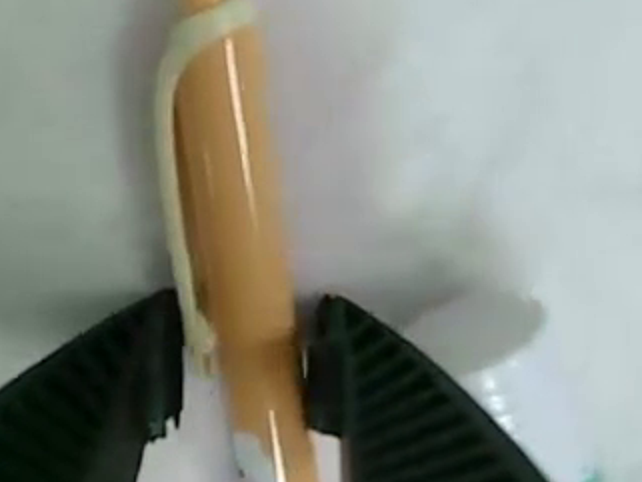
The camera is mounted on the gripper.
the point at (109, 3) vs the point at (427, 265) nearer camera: the point at (109, 3)
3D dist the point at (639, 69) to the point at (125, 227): 0.075 m
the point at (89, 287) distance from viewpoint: 0.124 m
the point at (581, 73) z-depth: 0.129 m
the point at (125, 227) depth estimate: 0.122 m
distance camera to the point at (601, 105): 0.131 m
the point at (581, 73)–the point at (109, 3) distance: 0.066 m
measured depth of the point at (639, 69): 0.130 m
